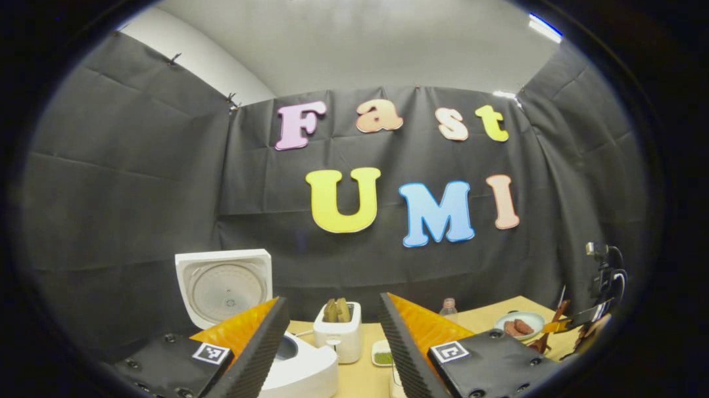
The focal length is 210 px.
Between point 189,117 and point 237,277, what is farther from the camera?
point 189,117

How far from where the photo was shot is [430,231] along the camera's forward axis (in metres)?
0.906

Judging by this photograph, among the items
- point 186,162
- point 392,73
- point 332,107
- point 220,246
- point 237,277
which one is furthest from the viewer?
point 392,73

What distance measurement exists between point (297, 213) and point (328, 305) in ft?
1.780

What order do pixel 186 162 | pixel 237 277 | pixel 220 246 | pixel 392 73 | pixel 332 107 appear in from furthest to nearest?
pixel 392 73 → pixel 332 107 → pixel 220 246 → pixel 186 162 → pixel 237 277

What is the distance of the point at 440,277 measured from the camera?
2.730 feet

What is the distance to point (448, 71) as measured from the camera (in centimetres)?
197.7

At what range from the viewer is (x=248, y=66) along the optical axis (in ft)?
7.599

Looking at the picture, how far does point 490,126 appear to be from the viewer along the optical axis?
1014 millimetres

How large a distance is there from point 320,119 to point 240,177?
0.621 meters

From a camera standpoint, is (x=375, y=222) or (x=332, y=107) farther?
(x=332, y=107)

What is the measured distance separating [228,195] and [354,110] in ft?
3.099

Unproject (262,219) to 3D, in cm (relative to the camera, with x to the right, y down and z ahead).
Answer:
(-47.6, 12.2, 101.3)

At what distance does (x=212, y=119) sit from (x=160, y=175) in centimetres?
66.0

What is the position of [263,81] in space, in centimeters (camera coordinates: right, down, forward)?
(-141.0, -220.8, 268.8)

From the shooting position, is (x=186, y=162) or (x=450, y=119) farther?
(x=450, y=119)

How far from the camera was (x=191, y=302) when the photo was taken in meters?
0.352

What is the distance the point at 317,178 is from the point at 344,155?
0.193 meters

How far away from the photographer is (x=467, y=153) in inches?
38.76

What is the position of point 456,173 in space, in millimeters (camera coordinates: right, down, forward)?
(517, -149, 962)

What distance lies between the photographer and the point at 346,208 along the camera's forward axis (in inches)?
38.67

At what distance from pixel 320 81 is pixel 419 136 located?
8.098 feet

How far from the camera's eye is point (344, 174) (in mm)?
1031
